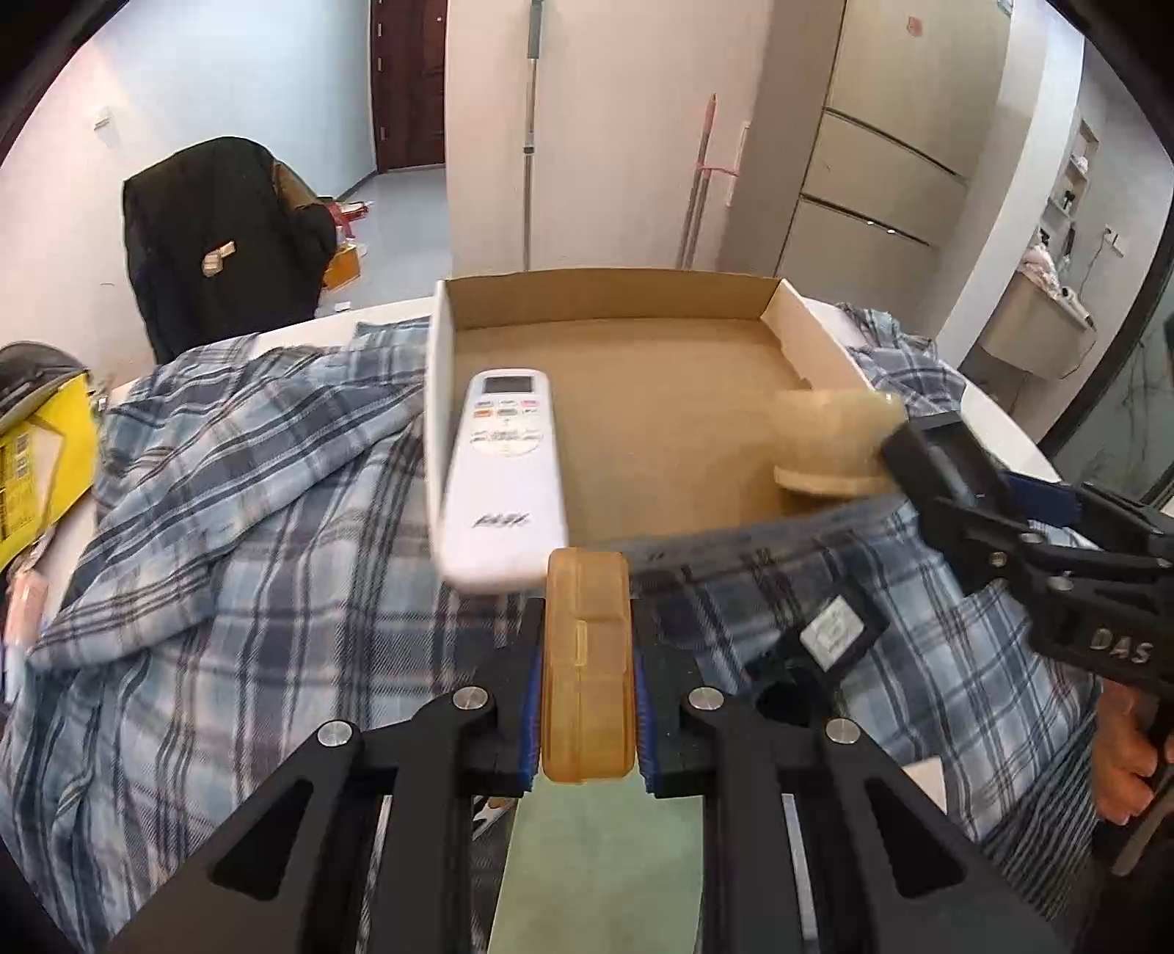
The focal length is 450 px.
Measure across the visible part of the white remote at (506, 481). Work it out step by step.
Actual span ≈ 4.1 cm
Endpoints: (447, 481), (560, 481)
Span in the image = 560 − 447 = 113 px
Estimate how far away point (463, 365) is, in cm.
24.9
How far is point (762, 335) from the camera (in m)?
0.300
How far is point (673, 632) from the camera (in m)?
0.176
